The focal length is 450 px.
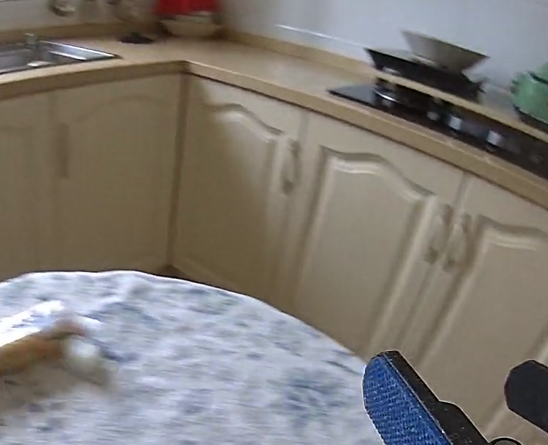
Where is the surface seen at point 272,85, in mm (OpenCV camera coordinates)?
(5, -361, 1232)

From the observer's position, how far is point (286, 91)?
4.005ft

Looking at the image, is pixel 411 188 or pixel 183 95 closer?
pixel 411 188

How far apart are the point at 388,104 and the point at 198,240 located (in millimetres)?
776

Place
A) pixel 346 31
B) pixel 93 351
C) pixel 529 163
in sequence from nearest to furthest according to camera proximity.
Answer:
pixel 93 351
pixel 529 163
pixel 346 31

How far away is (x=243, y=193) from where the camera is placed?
1436mm

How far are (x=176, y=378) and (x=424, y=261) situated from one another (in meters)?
0.925

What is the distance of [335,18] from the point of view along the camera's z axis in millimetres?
1640

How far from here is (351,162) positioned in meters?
1.211

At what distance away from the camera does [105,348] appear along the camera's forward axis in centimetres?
40.2

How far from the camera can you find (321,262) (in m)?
1.358

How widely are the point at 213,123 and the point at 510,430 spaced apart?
50.19 inches

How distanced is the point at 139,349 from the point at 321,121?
923 millimetres

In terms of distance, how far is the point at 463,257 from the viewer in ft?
3.676

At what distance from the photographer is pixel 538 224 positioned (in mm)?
988

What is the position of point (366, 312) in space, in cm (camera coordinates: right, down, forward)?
(27.1, 25.2, 133.0)

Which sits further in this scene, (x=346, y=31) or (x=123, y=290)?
(x=346, y=31)

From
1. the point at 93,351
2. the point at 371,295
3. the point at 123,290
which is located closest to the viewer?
the point at 93,351

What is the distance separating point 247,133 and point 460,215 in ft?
2.081

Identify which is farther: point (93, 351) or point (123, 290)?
point (123, 290)

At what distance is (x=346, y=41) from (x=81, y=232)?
114.1 centimetres

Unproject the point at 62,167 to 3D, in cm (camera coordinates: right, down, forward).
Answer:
(-54.2, -14.5, 113.5)

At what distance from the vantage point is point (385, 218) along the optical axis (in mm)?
1208
